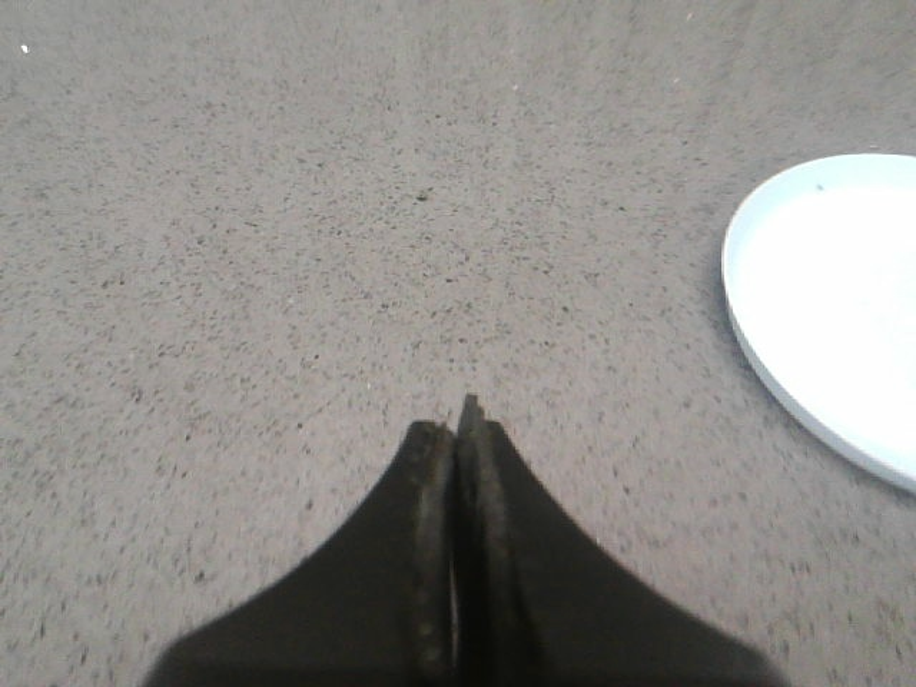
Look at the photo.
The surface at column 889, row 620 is 0 mm above the countertop.
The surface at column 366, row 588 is 166 mm above the countertop.
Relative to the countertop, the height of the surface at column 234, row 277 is 0 mm.
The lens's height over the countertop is 237 mm.
